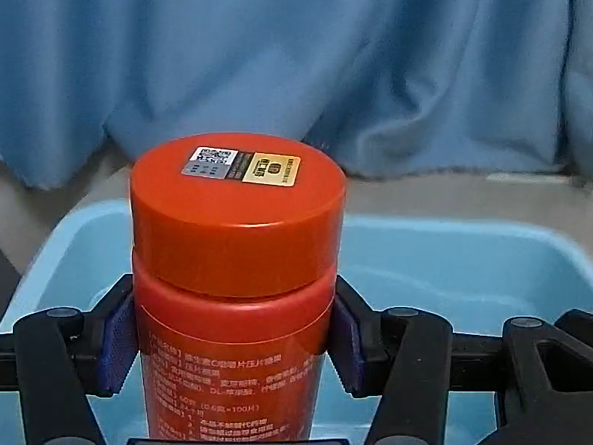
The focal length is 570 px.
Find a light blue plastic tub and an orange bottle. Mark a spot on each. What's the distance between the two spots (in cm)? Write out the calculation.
Light blue plastic tub: pixel (477, 274), depth: about 32.9 cm
Orange bottle: pixel (234, 216), depth: about 9.9 cm
Gap in the image plane: about 16.5 cm
Depth gap = 32.9 - 9.9 = 23.0 cm
Distance = sqrt(gap in the image plane^2 + depth gap^2) = sqrt(16.5^2 + 23.0^2) = 28.3 cm
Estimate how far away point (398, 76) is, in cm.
76.4
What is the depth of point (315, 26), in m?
0.674
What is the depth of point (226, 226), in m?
0.097
